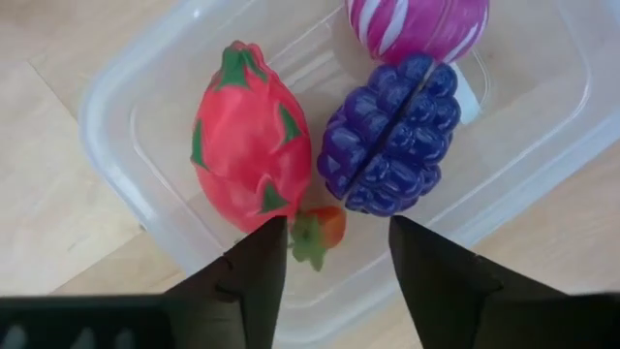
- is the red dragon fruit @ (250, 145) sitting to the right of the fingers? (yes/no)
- no
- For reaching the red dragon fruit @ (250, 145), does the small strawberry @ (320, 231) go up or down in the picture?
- up
